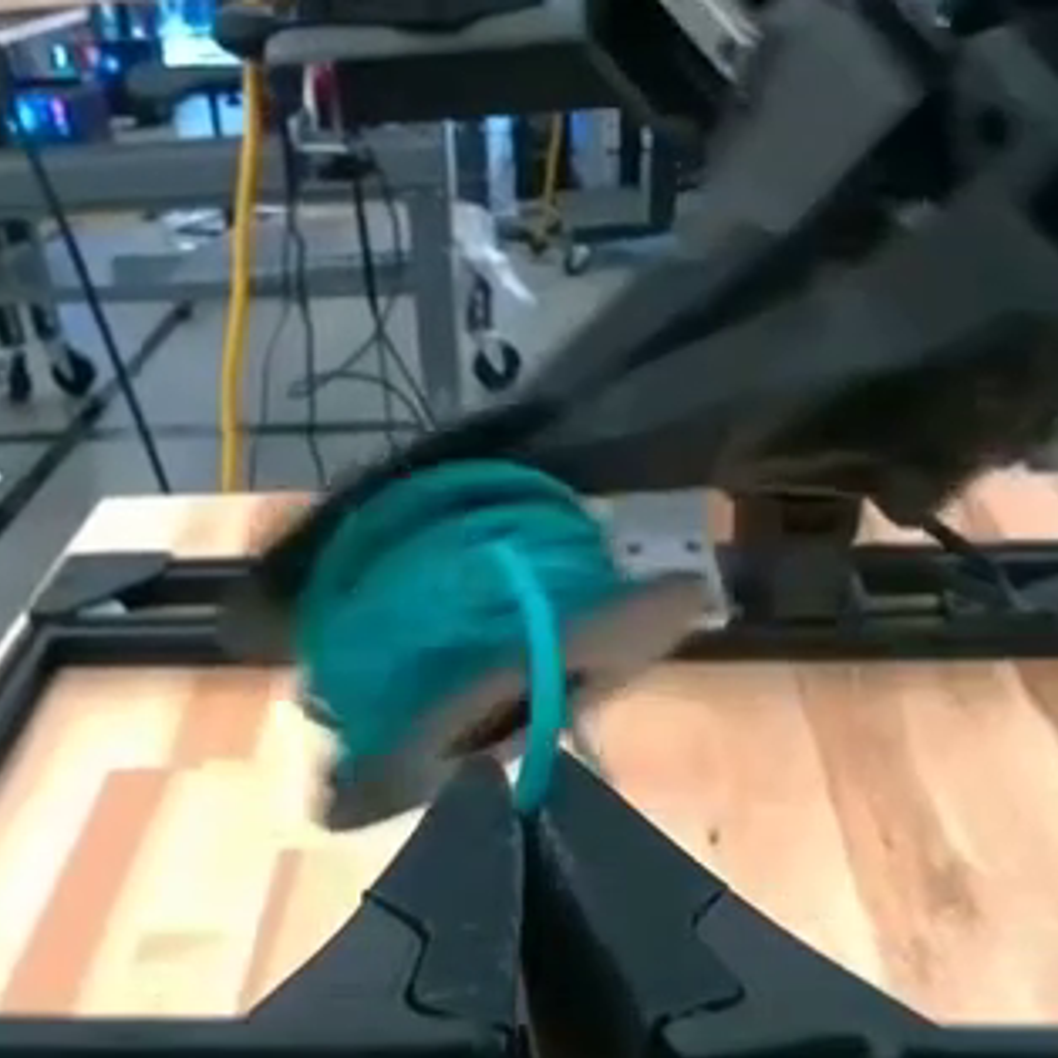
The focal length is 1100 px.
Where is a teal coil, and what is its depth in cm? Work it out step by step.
Position in the image: (466, 561)
Opposite edges: (403, 747), (514, 465)
Span in pixels = √((514 − 403)² + (747 − 465)²) = 303 px
Physical span ≈ 4.1 cm
Depth = focal length × physical span ÷ span in pixels = 1100 × 4.1 ÷ 303 = 14.9 cm
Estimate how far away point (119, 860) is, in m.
0.44
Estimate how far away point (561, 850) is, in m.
0.08
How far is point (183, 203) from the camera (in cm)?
203.0
